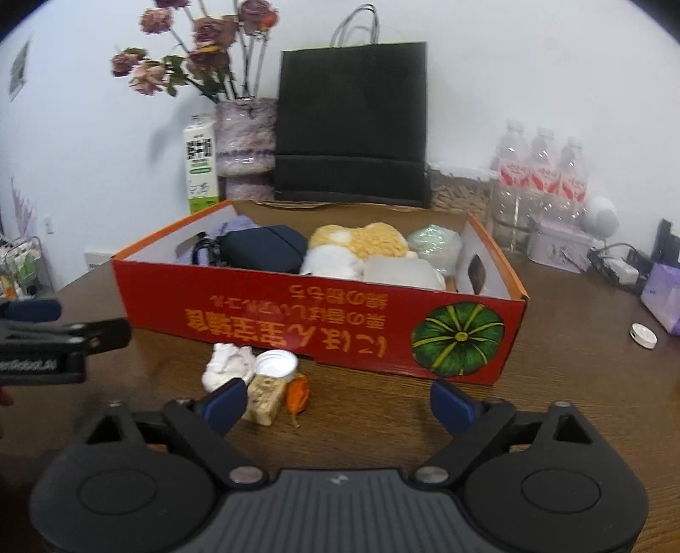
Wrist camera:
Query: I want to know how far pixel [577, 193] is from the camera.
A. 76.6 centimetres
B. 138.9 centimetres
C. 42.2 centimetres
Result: C
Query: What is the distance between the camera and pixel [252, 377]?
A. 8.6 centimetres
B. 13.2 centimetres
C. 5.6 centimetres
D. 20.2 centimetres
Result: D
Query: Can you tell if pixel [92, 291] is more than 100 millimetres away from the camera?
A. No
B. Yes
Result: B
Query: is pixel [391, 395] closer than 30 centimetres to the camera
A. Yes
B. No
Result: A
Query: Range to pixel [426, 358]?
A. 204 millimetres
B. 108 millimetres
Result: A
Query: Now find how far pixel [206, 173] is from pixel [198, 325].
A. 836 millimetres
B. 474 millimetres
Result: B
